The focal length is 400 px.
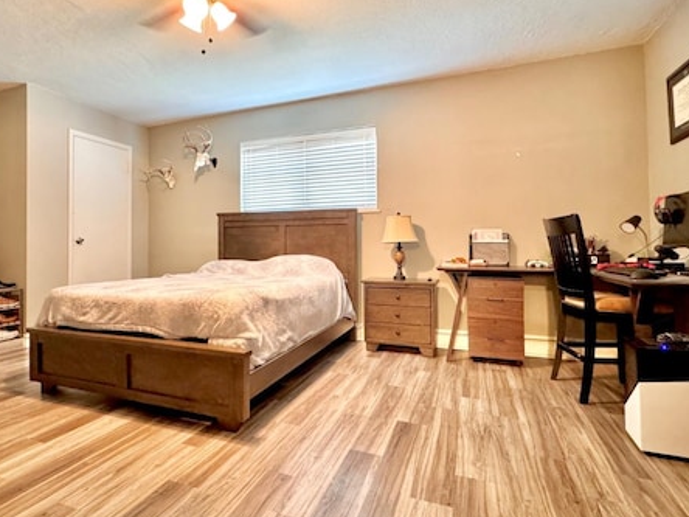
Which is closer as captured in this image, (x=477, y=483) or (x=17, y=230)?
(x=477, y=483)

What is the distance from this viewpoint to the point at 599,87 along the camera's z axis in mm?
3426

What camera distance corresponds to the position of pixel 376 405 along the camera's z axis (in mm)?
2409

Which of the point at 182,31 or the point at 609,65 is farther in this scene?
the point at 609,65

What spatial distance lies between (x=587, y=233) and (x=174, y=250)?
4.40m

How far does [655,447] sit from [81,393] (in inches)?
122

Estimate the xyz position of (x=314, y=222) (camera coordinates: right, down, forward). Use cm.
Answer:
(-34, -38, 407)

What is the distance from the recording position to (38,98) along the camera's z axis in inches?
141

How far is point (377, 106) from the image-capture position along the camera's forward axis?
3.99 meters

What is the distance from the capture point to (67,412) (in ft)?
7.00

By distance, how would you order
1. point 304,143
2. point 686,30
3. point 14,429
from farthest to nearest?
1. point 304,143
2. point 686,30
3. point 14,429

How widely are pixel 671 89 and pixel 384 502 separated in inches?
128

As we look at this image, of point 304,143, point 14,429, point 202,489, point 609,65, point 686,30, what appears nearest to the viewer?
point 202,489

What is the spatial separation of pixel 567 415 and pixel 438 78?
2948 millimetres

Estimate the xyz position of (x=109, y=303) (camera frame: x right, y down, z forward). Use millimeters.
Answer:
(-1403, 265, 2211)

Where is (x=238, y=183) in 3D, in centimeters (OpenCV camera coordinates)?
(-128, -88, 450)

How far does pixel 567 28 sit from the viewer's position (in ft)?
9.93

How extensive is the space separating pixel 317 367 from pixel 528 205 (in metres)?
2.28

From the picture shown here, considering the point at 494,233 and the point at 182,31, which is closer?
the point at 182,31

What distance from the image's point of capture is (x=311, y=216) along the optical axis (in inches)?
160

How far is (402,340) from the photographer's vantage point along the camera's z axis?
353cm

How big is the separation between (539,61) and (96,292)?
154 inches

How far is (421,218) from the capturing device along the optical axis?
388cm
